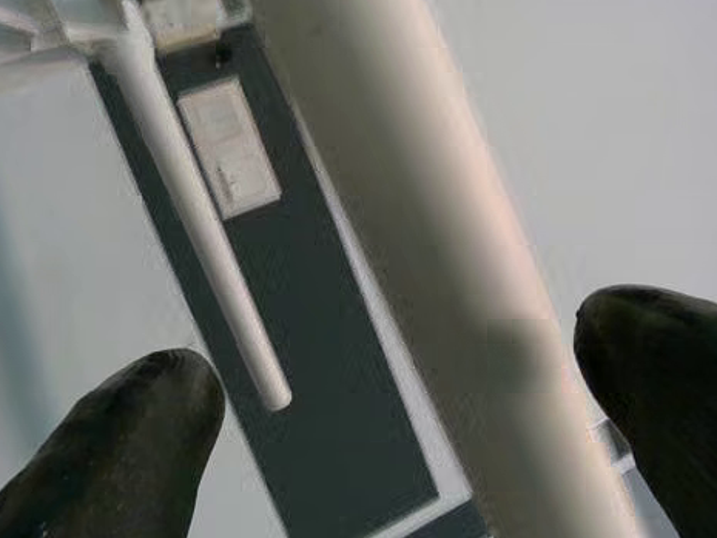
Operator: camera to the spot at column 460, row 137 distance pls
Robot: approximately 10.4 cm
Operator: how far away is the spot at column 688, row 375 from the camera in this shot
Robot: approximately 7.6 cm
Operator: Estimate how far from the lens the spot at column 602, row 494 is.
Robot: approximately 10.9 cm
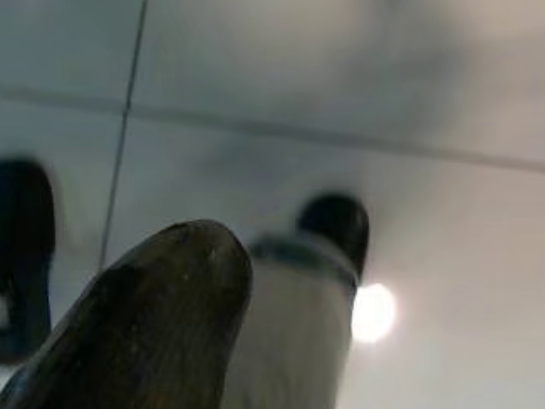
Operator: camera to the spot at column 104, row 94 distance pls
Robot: approximately 63.3 cm
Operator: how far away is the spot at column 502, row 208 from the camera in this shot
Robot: approximately 59.5 cm
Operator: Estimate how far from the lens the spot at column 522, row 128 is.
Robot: approximately 59.1 cm
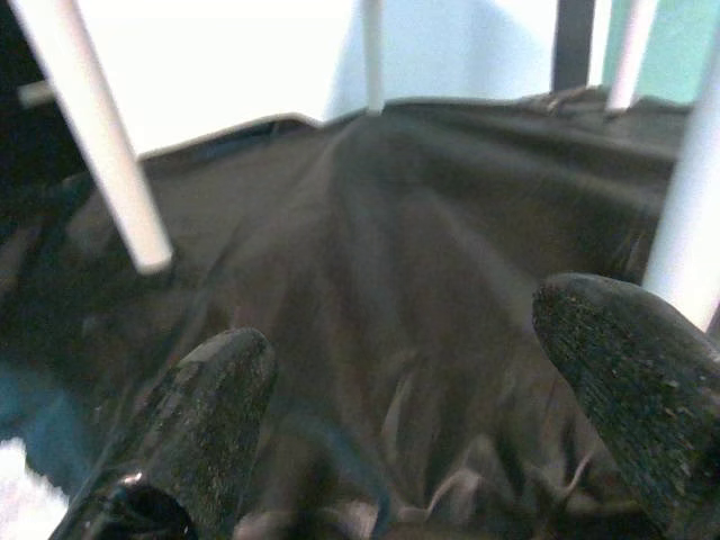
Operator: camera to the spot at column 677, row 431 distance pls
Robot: approximately 6.3 cm
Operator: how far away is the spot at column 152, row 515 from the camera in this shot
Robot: approximately 6.1 cm
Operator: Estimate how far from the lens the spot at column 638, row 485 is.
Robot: approximately 6.8 cm
